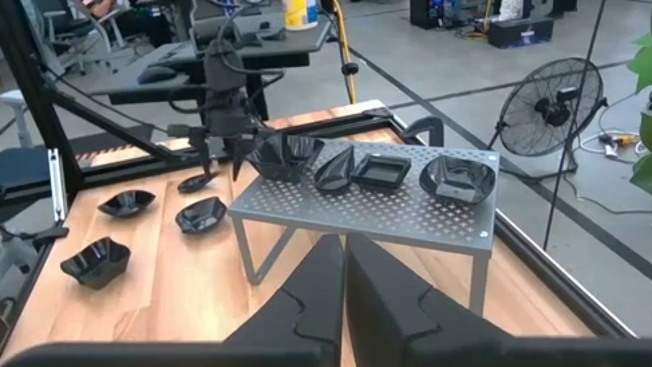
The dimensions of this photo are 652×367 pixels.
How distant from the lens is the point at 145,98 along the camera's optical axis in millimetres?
1312

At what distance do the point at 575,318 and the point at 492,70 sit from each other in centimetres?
349.2

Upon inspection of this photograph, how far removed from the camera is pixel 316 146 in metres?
0.61

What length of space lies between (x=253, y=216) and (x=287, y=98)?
2905mm

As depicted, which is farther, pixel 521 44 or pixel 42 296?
pixel 521 44

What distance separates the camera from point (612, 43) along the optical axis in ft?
12.59

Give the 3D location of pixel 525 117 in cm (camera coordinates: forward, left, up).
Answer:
(218.1, -97.9, 32.7)

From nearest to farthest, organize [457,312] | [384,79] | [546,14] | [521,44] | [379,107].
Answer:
1. [457,312]
2. [379,107]
3. [384,79]
4. [521,44]
5. [546,14]

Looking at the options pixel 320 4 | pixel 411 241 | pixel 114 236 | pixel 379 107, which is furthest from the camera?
pixel 320 4

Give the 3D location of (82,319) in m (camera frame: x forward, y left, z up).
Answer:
(0.598, 0.346, -0.193)

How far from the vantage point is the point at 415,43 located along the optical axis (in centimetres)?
455.4

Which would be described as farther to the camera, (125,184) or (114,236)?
(125,184)

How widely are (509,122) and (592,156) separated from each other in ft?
1.95

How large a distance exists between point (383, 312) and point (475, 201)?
451 mm

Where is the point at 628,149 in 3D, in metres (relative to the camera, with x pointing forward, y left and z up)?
(2.419, -1.634, 0.186)

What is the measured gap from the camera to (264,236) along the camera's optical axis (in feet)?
2.38

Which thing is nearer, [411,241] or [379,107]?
[411,241]

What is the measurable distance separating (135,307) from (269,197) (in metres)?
0.26

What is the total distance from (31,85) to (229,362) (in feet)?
3.10

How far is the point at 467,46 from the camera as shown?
14.034ft

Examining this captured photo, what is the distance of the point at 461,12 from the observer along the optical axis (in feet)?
15.64

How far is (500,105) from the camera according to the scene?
10.021 feet

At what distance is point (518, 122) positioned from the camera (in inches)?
86.54
